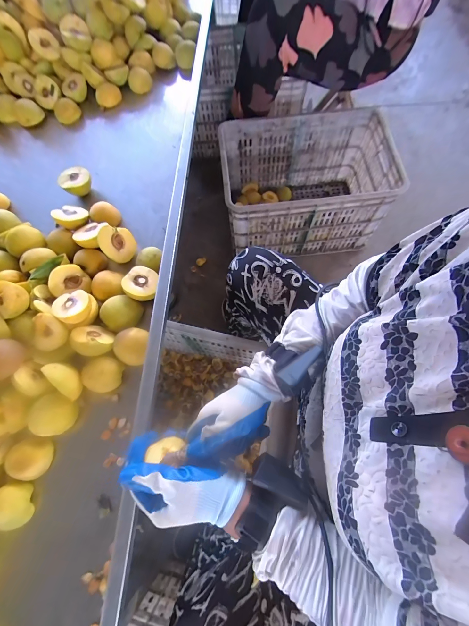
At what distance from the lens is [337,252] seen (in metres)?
0.984

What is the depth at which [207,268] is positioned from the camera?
1004mm

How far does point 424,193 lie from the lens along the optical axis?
1.106m

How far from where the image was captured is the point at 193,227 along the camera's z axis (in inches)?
40.87

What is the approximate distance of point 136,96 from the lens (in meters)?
0.765

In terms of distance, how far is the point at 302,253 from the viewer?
1.003 meters

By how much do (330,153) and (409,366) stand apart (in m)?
1.061

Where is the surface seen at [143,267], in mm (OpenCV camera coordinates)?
(-169, -80, 496)

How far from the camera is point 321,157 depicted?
1.040 m

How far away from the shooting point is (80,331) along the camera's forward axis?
44.4 centimetres

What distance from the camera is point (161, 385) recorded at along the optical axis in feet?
2.699

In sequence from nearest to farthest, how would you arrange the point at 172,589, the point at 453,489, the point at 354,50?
the point at 453,489, the point at 172,589, the point at 354,50

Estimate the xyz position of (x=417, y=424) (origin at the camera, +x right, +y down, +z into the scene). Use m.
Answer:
(0.150, 0.092, 0.199)

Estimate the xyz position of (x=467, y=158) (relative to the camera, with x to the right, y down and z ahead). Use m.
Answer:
(1.034, -0.671, 1.179)

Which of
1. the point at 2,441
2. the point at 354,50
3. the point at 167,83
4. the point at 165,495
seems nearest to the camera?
the point at 165,495

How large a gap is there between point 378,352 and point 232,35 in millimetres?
1448

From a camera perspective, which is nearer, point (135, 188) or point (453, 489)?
point (453, 489)

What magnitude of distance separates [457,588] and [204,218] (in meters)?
1.092

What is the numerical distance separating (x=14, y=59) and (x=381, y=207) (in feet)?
3.609

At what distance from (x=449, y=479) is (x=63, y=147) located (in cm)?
100.8

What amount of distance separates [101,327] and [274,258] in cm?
33.4

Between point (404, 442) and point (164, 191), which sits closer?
point (404, 442)

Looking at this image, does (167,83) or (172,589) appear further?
(167,83)
